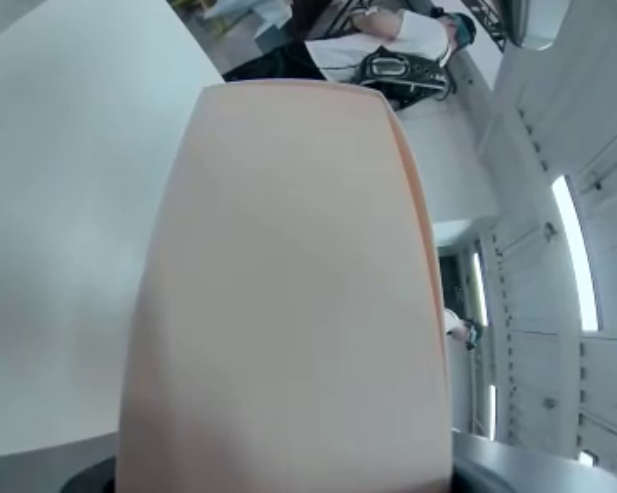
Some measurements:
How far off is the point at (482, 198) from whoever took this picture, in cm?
about 391.0 cm
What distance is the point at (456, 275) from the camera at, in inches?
about 211.5 in
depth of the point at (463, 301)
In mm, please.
about 5194 mm
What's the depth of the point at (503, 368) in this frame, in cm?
about 354.2 cm
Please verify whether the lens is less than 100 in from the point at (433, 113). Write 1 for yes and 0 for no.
0
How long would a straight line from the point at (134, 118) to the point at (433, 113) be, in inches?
about 209.0 in
